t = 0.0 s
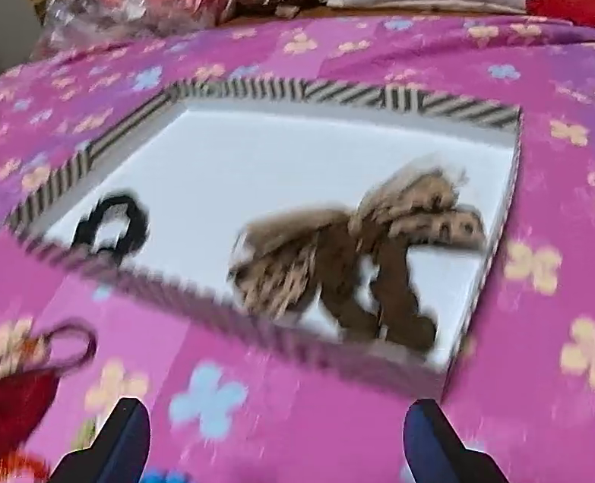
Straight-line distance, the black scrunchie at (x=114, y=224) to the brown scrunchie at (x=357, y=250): 19.8cm.
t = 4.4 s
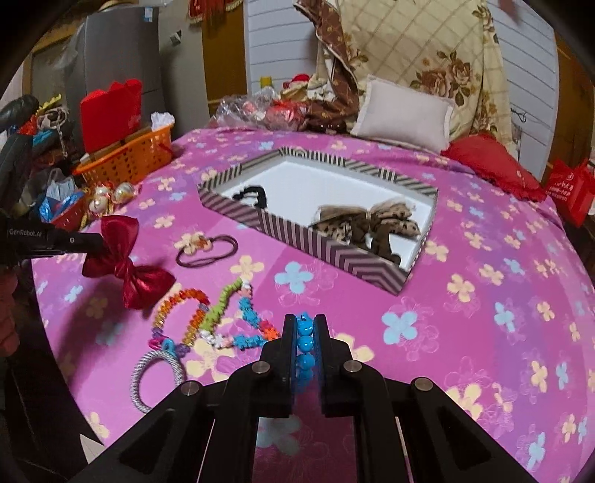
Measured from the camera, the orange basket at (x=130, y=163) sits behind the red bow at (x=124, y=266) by 26.2cm.
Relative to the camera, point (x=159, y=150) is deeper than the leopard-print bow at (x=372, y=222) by 25.0cm.
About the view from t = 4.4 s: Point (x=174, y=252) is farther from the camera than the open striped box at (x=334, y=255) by 3.8cm.
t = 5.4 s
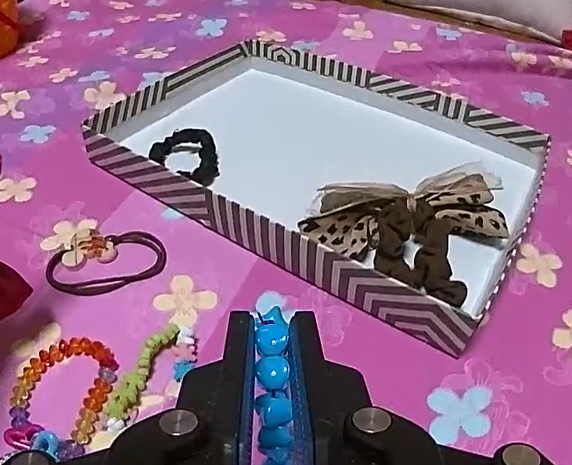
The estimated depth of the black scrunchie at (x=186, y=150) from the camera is 39.6cm.
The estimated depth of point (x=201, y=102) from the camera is 45.8cm.
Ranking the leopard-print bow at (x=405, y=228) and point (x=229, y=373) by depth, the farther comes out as the leopard-print bow at (x=405, y=228).
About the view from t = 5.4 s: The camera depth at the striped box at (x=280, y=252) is 29.3cm.
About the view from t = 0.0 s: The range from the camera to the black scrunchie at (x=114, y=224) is 33.7cm.
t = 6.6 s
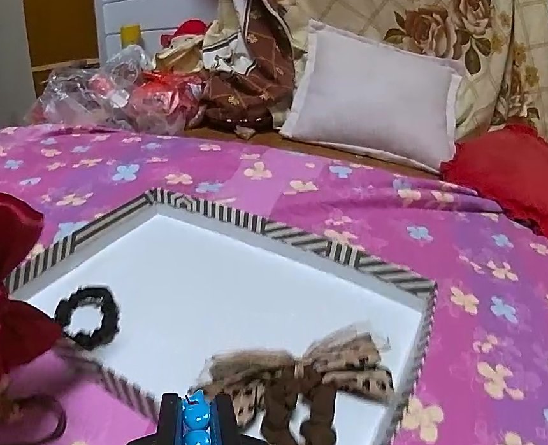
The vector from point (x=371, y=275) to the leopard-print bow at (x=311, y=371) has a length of 14.7cm.
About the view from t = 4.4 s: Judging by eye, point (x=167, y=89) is 115.0cm from the camera.
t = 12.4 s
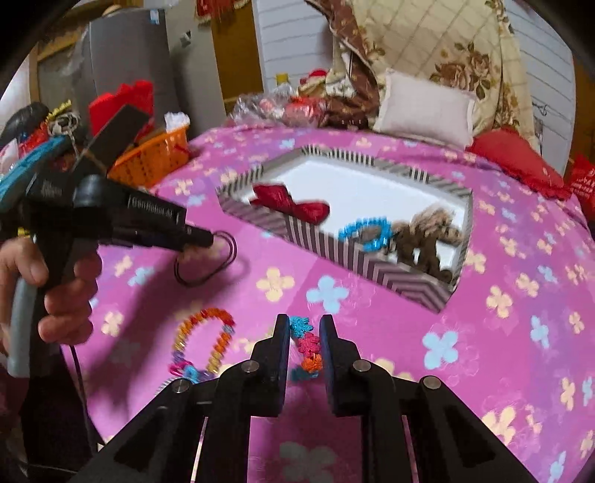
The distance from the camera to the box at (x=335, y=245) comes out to 21.8cm.
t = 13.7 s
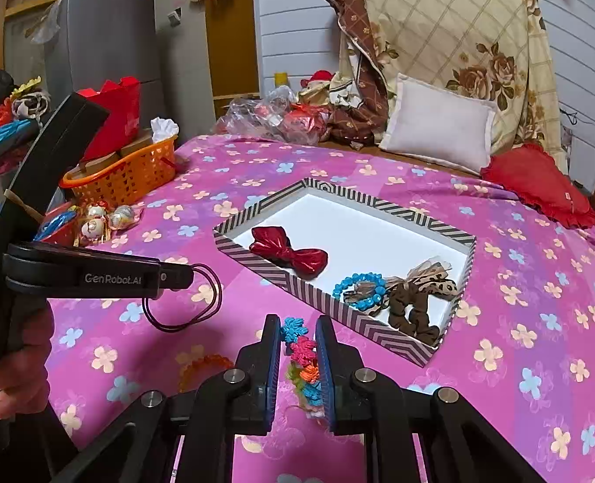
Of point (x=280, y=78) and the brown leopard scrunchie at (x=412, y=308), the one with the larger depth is point (x=280, y=78).
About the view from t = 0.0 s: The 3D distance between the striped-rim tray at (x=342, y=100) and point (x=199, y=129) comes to 13.9cm.
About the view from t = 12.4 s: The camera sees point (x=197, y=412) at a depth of 5.9cm.
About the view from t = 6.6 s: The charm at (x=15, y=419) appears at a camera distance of 20.3cm.
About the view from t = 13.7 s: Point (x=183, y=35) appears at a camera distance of 121.9cm.
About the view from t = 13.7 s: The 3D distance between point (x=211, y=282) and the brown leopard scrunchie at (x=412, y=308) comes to 25.0cm.
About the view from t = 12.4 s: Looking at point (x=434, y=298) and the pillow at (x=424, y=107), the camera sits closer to point (x=434, y=298).
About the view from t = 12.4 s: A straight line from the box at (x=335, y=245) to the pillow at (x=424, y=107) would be 86.3cm long.
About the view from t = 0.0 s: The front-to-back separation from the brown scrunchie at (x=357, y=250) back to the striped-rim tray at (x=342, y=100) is 14.1cm.
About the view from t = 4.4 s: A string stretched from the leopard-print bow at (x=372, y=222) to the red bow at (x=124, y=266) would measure 28.0cm.
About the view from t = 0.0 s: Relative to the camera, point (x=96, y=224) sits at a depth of 33.0cm.
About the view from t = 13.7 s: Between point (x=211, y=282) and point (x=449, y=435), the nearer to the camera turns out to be point (x=449, y=435).
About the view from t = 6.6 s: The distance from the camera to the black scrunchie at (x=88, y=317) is 30.1cm.
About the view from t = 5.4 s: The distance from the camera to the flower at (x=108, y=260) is 30.1cm.
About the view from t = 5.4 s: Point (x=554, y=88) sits 53.3cm from the camera.
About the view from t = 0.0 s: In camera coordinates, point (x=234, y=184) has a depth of 34.5cm.
